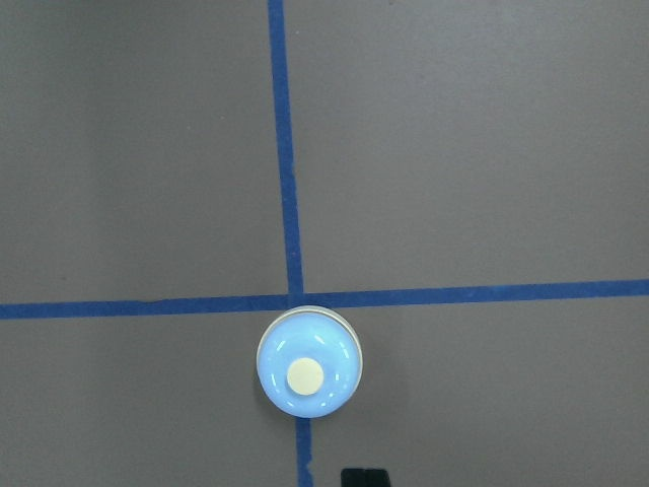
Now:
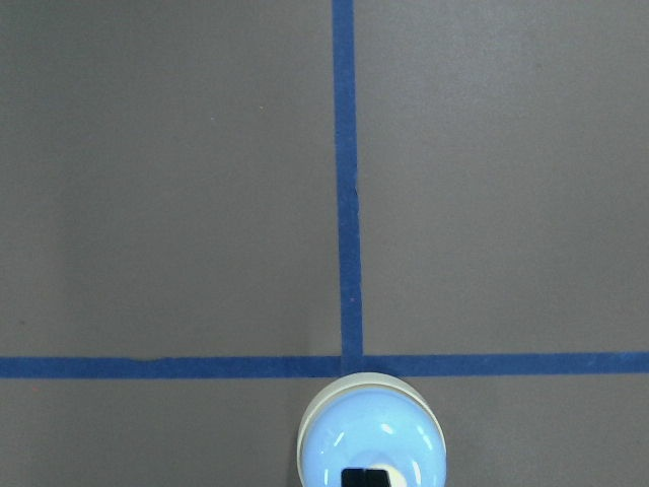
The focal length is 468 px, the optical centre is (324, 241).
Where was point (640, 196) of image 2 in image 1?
[504, 169]
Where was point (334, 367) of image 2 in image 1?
[283, 303]
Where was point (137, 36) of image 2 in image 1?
[134, 70]
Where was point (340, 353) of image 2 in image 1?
[287, 292]
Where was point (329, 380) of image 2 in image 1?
[280, 312]
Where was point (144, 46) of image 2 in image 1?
[139, 77]
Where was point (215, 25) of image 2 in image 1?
[188, 60]
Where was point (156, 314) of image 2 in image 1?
[156, 269]
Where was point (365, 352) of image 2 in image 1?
[305, 291]
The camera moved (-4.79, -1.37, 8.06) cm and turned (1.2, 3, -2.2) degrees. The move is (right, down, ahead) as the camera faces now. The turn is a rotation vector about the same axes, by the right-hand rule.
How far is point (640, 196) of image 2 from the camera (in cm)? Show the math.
Same point in image 1: (504, 169)
Lens distortion: small
Without the rotation = (504, 169) rotated by (-1.2, -3, 2.2) degrees = (478, 187)
Parallax in x = 478 - 640 = -162 px
Pixels from centre = 478 - 324 = 154 px
Depth = (focal length × move right - pixels from centre × move ahead) / parallax = (468 × (-4.79) - 154 × 8.06) / (-162) = (-2241.72 - 1241.24) / (-162) = -3482.96 / (-162) = 21.5 cm
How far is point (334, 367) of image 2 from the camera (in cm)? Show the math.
Same point in image 1: (283, 303)
Lens distortion: small
Without the rotation = (283, 303) rotated by (-1.2, -3, 2.2) degrees = (255, 311)
Parallax in x = 255 - 334 = -79 px
Pixels from centre = 255 - 324 = -69 px
Depth = (focal length × move right - pixels from centre × move ahead) / parallax = (468 × (-4.79) - (-69) × 8.06) / (-79) = (-2241.72 - (-556.14)) / (-79) = -1685.58 / (-79) = 21.3 cm
